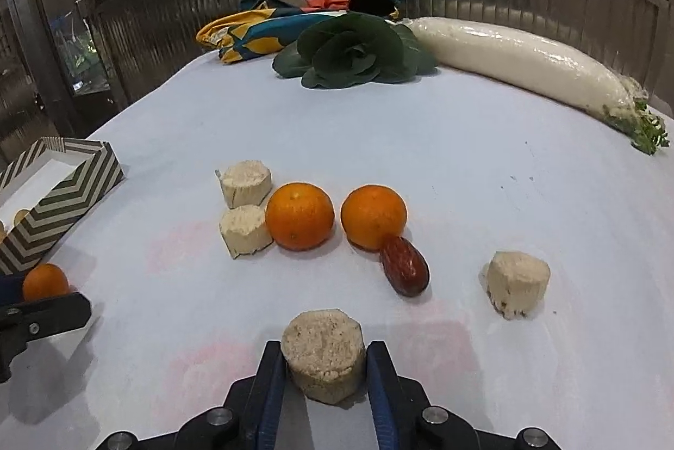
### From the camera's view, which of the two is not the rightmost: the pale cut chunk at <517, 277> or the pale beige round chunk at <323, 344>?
The pale beige round chunk.

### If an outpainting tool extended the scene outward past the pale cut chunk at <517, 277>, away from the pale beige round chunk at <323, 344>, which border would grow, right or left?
Right.

